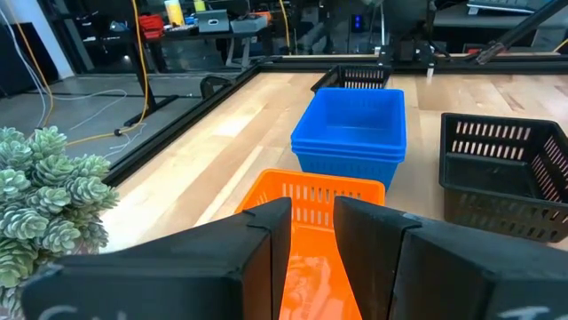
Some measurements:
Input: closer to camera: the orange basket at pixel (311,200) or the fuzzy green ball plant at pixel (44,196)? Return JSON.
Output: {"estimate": "fuzzy green ball plant"}
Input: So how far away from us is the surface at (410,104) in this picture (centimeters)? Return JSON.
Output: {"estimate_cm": 59.1}
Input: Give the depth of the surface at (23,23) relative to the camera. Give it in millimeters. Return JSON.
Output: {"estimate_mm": 3289}
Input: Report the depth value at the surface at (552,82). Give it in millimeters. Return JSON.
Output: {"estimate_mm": 626}
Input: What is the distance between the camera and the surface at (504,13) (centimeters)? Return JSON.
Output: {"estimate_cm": 82.9}
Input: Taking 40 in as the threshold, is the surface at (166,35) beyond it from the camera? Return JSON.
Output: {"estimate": true}
